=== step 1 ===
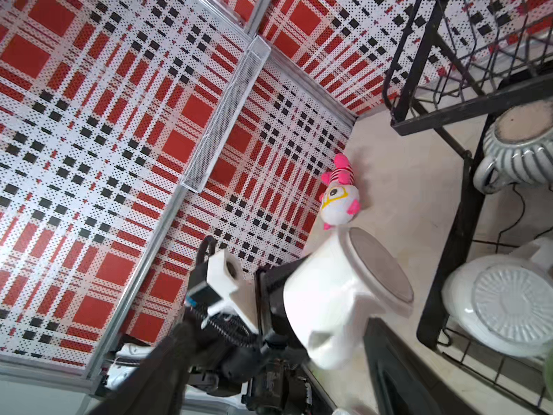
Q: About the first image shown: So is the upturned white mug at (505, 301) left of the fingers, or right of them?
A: Right
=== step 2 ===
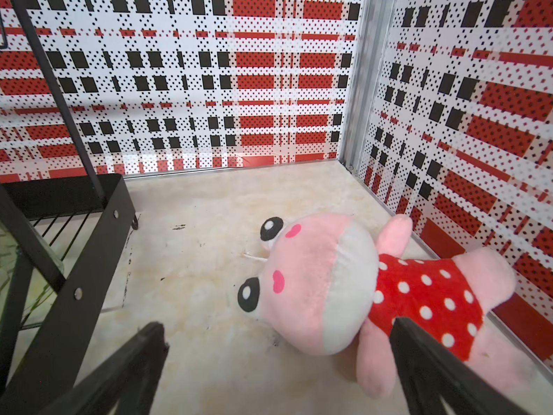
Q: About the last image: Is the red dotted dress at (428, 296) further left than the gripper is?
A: No
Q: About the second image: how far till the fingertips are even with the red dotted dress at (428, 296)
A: 0.069 m
